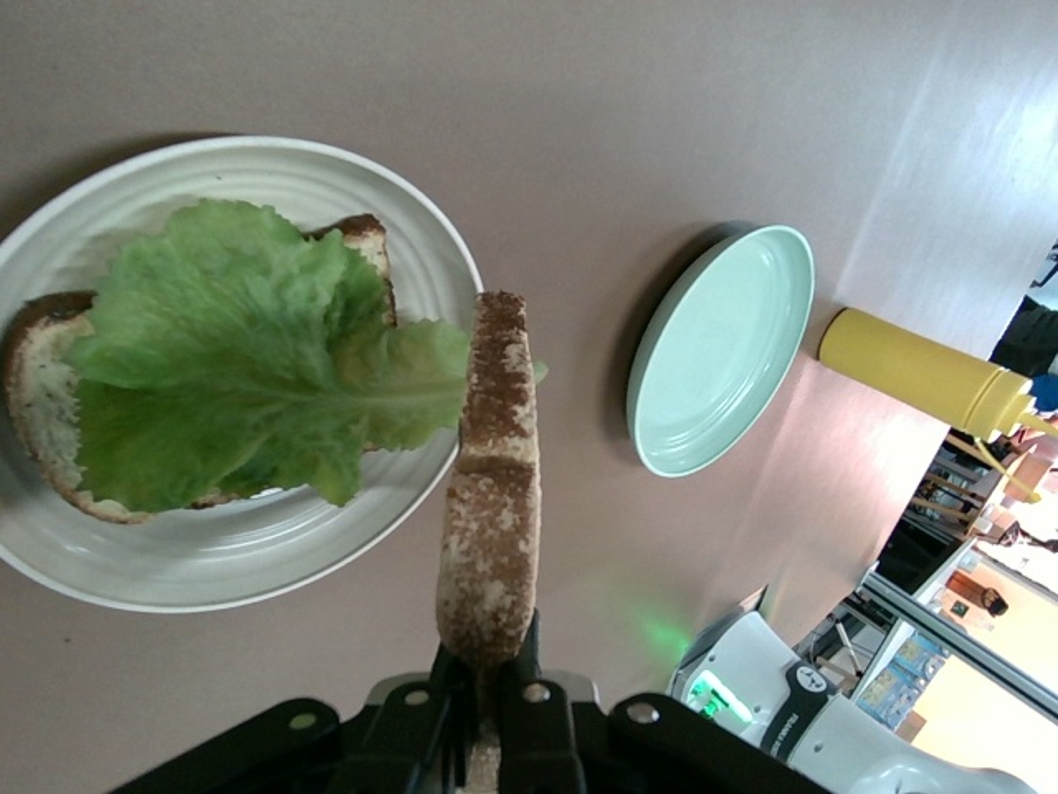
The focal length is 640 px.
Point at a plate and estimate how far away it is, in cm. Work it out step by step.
Pixel: (718, 346)
Edge pixels: (647, 467), (788, 227)
Apparent span = sqrt((788 - 647)**2 + (467 - 227)**2) = 278 px
Physical span ~ 19.1 cm
Depth = focal length * physical span / apparent span = 640 * 19.1 / 278 = 44.0 cm
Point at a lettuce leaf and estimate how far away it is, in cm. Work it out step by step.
Pixel: (240, 368)
Edge pixels: (262, 209), (274, 485)
Apparent span = sqrt((274 - 262)**2 + (485 - 209)**2) = 276 px
Physical span ~ 9.8 cm
Depth = focal length * physical span / apparent span = 640 * 9.8 / 276 = 22.7 cm
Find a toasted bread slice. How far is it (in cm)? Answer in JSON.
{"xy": [42, 331], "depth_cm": 19.6}
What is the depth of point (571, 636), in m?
0.57
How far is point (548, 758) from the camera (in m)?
0.09
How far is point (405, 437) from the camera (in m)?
0.25
